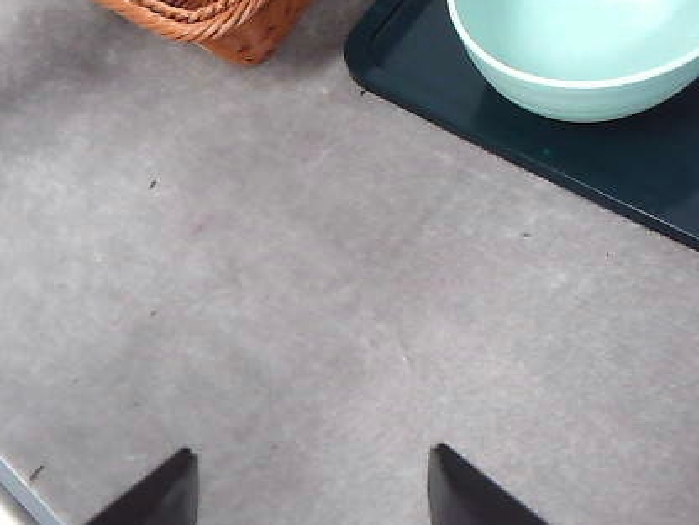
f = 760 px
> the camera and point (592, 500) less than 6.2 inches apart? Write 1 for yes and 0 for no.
0
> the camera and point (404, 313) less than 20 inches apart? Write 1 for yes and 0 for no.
1
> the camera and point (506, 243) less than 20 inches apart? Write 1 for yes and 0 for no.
1
